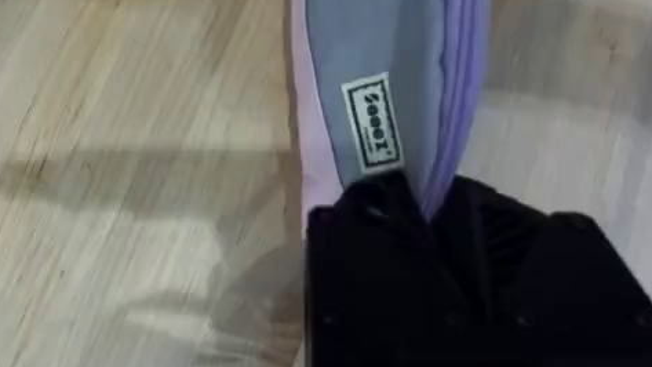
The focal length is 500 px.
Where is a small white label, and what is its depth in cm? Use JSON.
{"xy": [365, 97], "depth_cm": 19.6}
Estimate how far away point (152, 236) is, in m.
0.239
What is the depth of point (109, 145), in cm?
24.2
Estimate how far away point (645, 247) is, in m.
0.289
